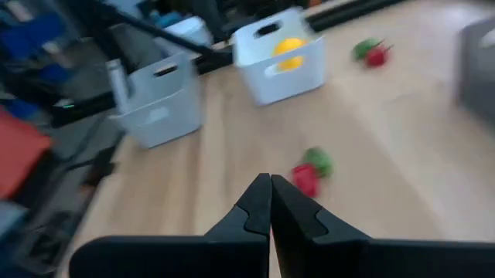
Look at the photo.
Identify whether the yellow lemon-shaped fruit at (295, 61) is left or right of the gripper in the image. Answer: right
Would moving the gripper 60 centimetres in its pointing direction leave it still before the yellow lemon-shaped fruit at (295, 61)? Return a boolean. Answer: false
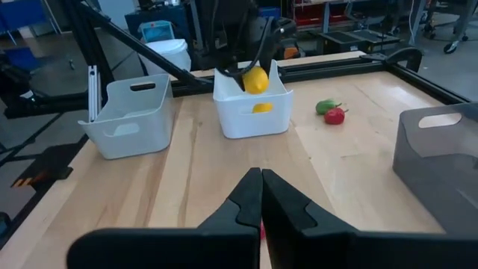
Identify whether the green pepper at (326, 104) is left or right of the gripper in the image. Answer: right
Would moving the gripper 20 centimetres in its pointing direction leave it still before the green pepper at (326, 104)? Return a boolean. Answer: true
